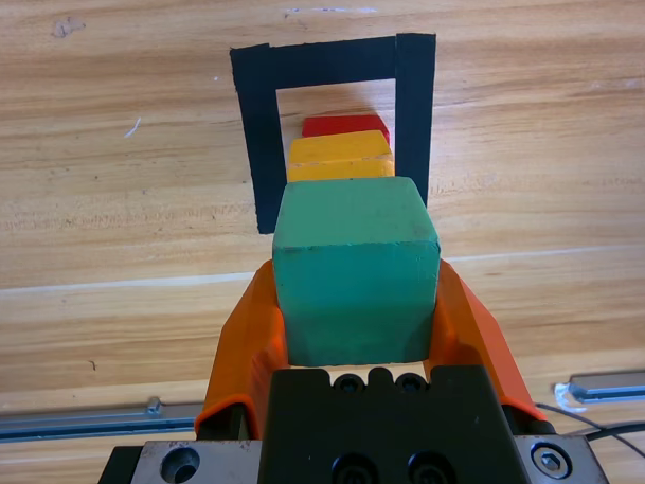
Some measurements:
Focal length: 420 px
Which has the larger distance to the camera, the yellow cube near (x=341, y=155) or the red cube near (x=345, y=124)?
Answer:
The red cube is the farther one.
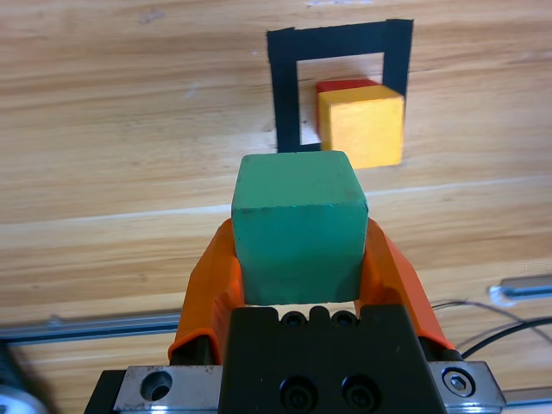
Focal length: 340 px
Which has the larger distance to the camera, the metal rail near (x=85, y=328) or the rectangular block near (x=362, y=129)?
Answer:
The metal rail is the farther one.
